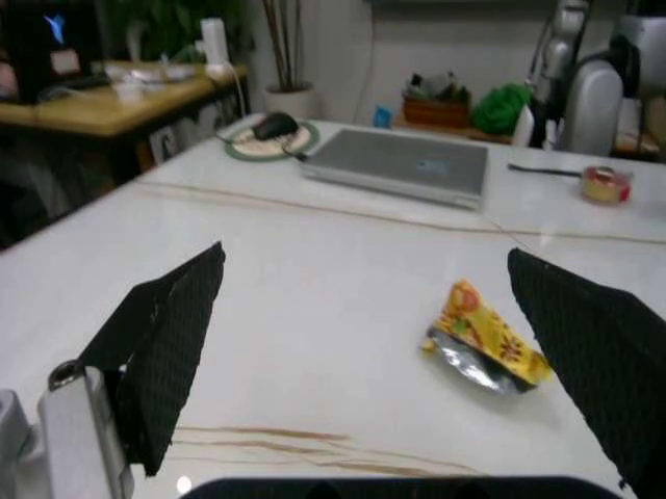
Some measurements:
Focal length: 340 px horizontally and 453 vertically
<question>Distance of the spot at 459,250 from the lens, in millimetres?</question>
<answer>Estimated at 445 millimetres.</answer>
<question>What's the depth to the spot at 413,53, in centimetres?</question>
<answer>It's 218.6 centimetres away.</answer>
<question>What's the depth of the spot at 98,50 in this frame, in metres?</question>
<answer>I'd say 1.429 metres.</answer>
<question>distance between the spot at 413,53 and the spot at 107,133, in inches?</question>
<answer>My estimate is 71.9 inches.</answer>
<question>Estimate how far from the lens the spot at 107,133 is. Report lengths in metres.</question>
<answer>Depth: 1.052 metres.</answer>
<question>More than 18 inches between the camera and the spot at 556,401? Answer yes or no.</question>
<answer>No.</answer>
